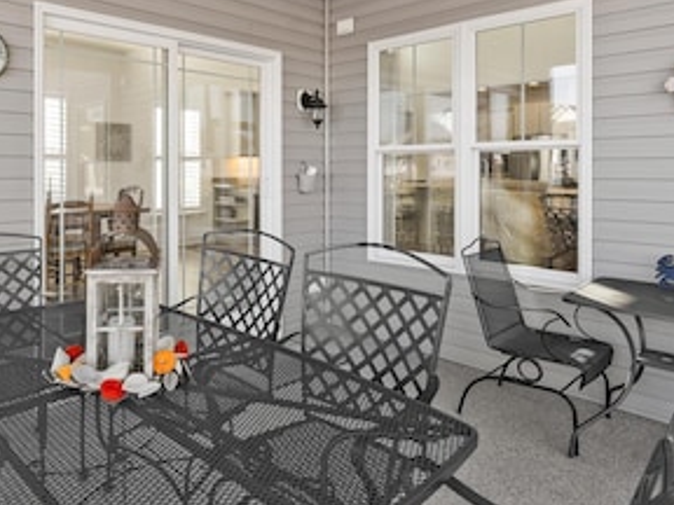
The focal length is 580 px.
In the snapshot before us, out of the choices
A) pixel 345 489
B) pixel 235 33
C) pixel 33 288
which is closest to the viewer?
pixel 345 489

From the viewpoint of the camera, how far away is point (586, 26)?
12.3 feet

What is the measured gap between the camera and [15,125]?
3043 mm

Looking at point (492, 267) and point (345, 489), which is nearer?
point (345, 489)

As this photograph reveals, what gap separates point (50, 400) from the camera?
66.1 inches

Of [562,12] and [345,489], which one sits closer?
[345,489]

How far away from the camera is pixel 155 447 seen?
151cm

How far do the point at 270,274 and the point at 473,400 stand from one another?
1.97 meters

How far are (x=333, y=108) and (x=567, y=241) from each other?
7.10 ft

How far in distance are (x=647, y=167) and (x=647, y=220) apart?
0.32 meters

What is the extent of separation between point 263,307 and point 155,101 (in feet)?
6.63

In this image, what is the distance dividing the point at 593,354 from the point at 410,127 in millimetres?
2145

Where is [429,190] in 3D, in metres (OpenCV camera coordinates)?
(0.69, -0.53, 4.73)

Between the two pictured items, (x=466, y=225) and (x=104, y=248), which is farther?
(x=466, y=225)

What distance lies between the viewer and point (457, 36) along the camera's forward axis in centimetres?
430

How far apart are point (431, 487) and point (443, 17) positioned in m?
3.80

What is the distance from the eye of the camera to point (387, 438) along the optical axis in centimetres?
156

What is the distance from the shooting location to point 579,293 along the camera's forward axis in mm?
3500

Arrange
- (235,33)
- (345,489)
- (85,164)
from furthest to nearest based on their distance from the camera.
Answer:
(235,33)
(85,164)
(345,489)

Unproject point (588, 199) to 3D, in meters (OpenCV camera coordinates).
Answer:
(1.54, -0.38, 3.94)

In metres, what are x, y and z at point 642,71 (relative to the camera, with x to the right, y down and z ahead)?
(1.78, -1.11, 3.63)

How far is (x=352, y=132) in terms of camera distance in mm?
5025

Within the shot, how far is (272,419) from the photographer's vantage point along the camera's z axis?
5.59 feet
